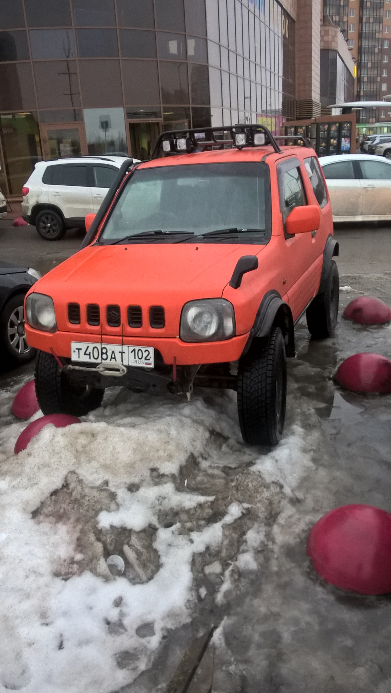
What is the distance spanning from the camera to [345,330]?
655cm

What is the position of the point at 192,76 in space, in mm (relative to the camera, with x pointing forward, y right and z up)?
(22328, -119, 10522)

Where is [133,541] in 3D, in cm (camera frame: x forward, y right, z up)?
(290, -32, -99)

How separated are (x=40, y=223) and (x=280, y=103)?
93.5 feet

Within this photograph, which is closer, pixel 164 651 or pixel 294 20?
pixel 164 651

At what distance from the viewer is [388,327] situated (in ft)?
21.5

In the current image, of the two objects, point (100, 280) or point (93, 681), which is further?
point (100, 280)

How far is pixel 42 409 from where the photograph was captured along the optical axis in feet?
13.4

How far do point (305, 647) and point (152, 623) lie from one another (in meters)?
0.66

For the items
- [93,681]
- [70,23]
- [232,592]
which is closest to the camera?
[93,681]

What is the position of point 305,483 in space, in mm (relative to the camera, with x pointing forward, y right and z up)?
(3473, 663, -831)

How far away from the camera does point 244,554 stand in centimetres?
289

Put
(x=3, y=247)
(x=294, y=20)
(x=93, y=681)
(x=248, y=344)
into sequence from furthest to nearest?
1. (x=294, y=20)
2. (x=3, y=247)
3. (x=248, y=344)
4. (x=93, y=681)

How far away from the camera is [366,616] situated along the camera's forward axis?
2516 millimetres

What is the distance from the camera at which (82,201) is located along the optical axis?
13.1 m

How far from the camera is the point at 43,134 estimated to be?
65.7 ft

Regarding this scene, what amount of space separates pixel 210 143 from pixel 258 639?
4.20m

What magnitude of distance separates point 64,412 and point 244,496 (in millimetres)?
1483

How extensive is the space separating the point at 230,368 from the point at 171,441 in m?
0.60

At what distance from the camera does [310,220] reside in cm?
407

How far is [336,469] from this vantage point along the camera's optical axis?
3654 millimetres

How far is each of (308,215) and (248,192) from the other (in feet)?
1.57
